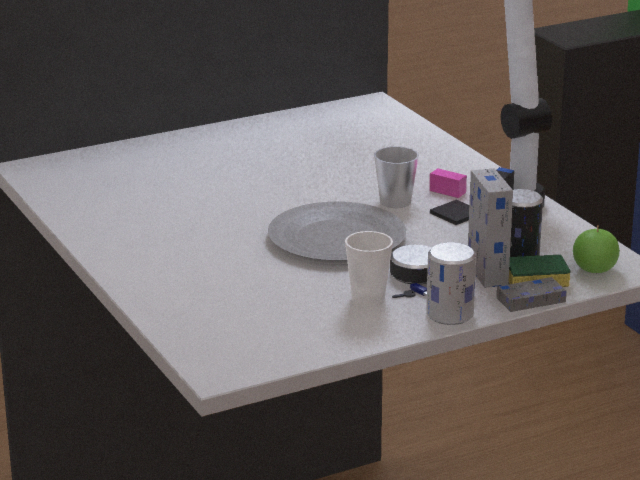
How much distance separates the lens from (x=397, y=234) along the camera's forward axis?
2.943 m

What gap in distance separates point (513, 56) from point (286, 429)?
120.9 cm

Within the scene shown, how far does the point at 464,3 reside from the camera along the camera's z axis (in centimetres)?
713.7

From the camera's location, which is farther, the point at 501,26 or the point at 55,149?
the point at 501,26

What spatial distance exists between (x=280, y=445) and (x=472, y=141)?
2.164m

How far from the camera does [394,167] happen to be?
9.935 ft

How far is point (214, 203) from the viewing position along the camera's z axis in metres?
3.094

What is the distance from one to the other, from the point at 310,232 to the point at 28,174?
58.8 cm

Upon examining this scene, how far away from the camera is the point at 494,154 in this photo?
223.21 inches

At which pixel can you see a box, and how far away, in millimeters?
[448,183], 3112 millimeters

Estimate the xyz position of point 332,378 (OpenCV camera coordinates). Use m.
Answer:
(0.019, 0.206, 2.573)

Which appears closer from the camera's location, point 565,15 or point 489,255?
point 489,255

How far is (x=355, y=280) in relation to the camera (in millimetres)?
2719

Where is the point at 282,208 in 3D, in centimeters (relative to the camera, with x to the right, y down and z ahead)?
(-6.7, -5.6, 307.4)

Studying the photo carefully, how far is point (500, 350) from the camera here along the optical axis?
4.476 meters

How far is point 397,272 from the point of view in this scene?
2804mm

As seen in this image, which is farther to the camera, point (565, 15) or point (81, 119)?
point (565, 15)

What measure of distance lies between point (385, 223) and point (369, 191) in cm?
16.5
